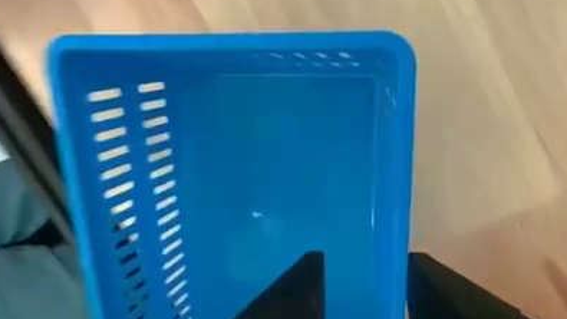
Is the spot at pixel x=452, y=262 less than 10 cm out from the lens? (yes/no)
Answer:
No.
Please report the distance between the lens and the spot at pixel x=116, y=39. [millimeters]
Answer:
142 mm.
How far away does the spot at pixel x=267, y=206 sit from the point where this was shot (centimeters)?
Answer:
20.7 cm.
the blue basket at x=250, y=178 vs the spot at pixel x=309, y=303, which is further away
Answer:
The blue basket at x=250, y=178.
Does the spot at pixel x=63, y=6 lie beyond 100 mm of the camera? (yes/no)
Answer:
Yes.
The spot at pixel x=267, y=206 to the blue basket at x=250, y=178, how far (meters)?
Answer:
0.014 m.
